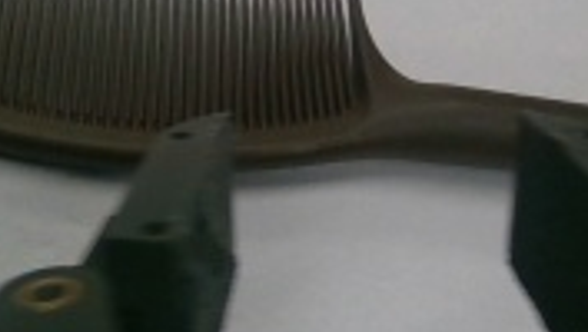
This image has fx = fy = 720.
Given the surface at (184, 297) and the comb located at (131, 54), return the one closer to the camera. Reply in plain English.

In the comparison between the surface at (184, 297) and the comb located at (131, 54), the closer to the camera is the surface at (184, 297).

I'm trying to tell which is farther from the camera, the surface at (117, 121) or the surface at (294, 58). Reply in plain English.

Of the pair the surface at (117, 121) and the surface at (294, 58), the one farther out is the surface at (294, 58).

Find the depth of the surface at (357, 240). Reply in plain English.

Along the camera's viewing axis, the surface at (357, 240) is 16 cm out.

